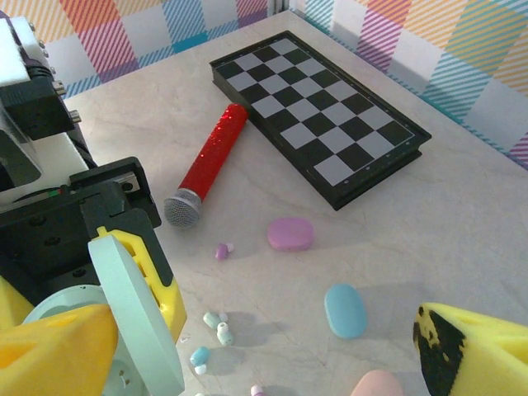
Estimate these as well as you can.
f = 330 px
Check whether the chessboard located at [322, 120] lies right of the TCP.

yes

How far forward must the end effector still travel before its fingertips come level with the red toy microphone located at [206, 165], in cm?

37.1

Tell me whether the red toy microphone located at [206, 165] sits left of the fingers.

yes

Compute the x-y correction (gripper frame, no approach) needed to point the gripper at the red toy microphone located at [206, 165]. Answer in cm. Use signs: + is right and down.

-8.0, 9.0

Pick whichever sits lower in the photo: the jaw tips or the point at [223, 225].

the jaw tips

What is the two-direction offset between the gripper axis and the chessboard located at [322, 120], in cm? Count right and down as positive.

9.2, 3.9

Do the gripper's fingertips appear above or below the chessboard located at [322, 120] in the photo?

below

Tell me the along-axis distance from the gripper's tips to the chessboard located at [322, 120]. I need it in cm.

43.7

